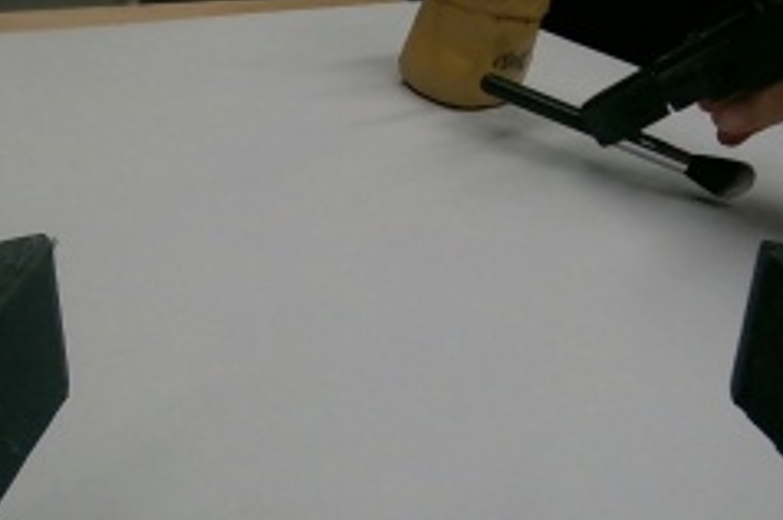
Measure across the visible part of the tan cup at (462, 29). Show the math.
True size ~ 7.5 cm
Edge pixels: (415, 13), (530, 52)
Size in pixels = sqrt((530 - 415)**2 + (52 - 13)**2) = 121 px
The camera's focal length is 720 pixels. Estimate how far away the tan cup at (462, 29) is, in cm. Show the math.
Depth = focal length * true size / size in pixels = 720 * 7.5 / 121 = 44.6 cm
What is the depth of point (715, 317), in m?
0.294
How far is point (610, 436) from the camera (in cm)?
22.1
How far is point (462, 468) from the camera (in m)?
0.198
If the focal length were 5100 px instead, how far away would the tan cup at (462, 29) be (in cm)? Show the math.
Depth = focal length * true size / size in pixels = 5100 * 7.5 / 121 = 316.1 cm
